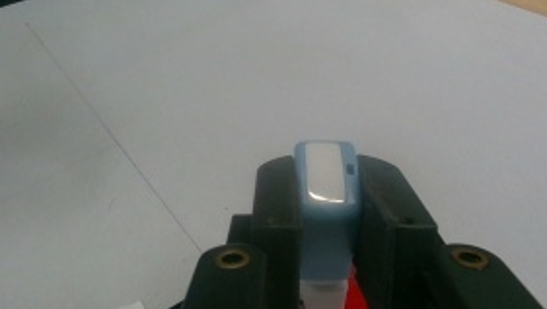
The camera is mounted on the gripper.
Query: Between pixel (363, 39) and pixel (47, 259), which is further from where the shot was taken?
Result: Pixel (363, 39).
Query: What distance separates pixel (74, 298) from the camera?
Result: About 0.178 meters.
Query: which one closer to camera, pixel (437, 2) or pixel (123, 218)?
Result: Pixel (123, 218).
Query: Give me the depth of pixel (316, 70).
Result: About 0.280 meters.
